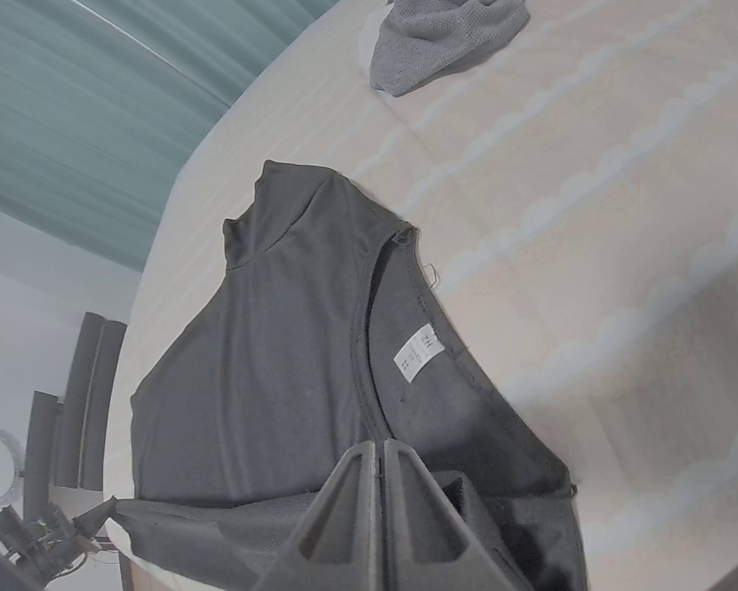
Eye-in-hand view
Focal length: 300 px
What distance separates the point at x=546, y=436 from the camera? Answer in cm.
Approximately 11.6 centimeters.
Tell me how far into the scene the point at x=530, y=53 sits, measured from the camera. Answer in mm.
It's about 191 millimeters away.
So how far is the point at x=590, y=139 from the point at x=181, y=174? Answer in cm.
About 151.5 centimeters.
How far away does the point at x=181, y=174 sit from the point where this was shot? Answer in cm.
118.2 centimeters.
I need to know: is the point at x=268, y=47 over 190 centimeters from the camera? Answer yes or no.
no
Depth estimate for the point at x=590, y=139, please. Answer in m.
I'd say 0.144 meters.
